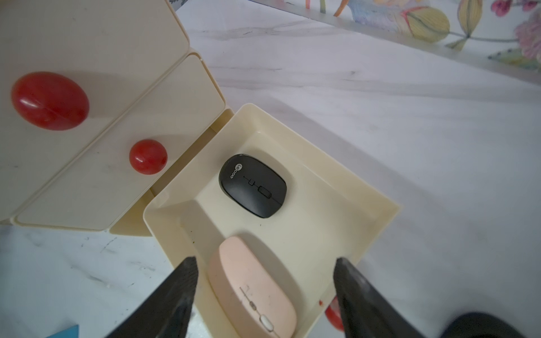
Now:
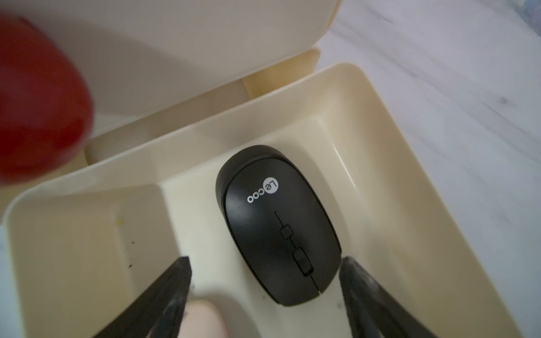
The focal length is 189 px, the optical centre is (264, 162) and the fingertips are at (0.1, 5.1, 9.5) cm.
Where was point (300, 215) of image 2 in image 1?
[256, 173]
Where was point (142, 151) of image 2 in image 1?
[182, 174]
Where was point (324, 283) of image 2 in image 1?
[281, 200]
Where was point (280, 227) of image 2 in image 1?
[248, 181]
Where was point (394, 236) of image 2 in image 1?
[313, 167]
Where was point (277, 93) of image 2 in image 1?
[225, 128]
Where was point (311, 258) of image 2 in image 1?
[268, 189]
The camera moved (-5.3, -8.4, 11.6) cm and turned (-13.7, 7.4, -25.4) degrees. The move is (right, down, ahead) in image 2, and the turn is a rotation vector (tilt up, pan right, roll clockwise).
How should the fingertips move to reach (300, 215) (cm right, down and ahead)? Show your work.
In image 1: (256, 173)
Lens distortion: small
Without the rotation = (256, 173) rotated by (13.7, -7.4, 25.4) degrees = (238, 119)
Parallax in y = 119 - 215 = -96 px
Pixels from centre = 119 - 162 = -43 px
Depth = (focal length * move down - pixels from centre * move ahead) / parallax = (189 * (-8.4) - (-43) * 11.6) / (-96) = (-1587.6 - (-498.8)) / (-96) = -1088.8 / (-96) = 11.3 cm
Right of the camera: about 2.2 cm
Down from the camera: about 3.0 cm
Offset = (right, down, depth) - fingertips = (2.2, 3.0, 11.3) - (0.1, 5.1, 9.5) = (2.1, -2.1, 1.8) cm
Between the fingers? no
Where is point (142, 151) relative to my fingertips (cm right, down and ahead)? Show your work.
In image 1: (182, 174)
Lens distortion: small
Without the rotation = (182, 174) rotated by (13.7, -7.4, 25.4) degrees = (162, 83)
Parallax in y = 83 - 151 = -68 px
Pixels from centre = 83 - 162 = -79 px
Depth = (focal length * move down - pixels from centre * move ahead) / parallax = (189 * (-8.4) - (-79) * 11.6) / (-68) = (-1587.6 - (-916.4)) / (-68) = -671.2 / (-68) = 9.9 cm
Right of the camera = (x - centre x) * depth / focal length = (142 - 264) * 9.9 / 189 = -6.4 cm
Down from the camera = (y - centre y) * depth / focal length = (151 - 162) * 9.9 / 189 = -0.6 cm
Offset = (right, down, depth) - fingertips = (-6.4, -0.6, 9.9) - (0.1, 5.1, 9.5) = (-6.5, -5.7, 0.4) cm
Between the fingers? no
